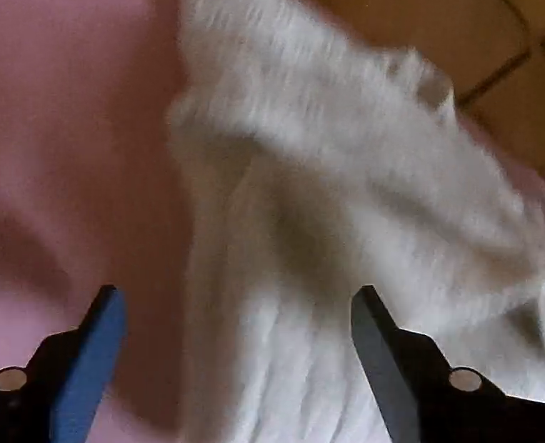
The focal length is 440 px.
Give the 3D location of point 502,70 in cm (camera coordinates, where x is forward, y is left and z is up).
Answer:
(59.6, -36.9, 22.7)

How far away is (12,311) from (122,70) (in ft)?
0.44

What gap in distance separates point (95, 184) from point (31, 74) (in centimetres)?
6.1

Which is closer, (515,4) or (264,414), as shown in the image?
(264,414)

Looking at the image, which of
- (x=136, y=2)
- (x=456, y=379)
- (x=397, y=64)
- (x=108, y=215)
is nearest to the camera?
(x=456, y=379)

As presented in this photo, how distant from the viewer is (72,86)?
0.18 m

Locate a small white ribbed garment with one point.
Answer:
[333,208]

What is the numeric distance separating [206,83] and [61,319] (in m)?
0.12

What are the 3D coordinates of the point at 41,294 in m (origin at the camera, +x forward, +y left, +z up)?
(0.131, 0.077, -0.026)

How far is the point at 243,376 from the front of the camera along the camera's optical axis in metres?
0.13

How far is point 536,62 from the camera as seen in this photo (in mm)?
583

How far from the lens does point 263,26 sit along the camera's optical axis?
0.24 meters

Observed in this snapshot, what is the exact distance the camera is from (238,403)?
0.13m

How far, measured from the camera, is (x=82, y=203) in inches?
6.22

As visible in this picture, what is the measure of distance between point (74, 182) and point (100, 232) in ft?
0.07

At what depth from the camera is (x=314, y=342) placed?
0.481 feet

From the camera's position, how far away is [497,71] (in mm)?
598

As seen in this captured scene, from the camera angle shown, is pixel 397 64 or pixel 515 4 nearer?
pixel 397 64
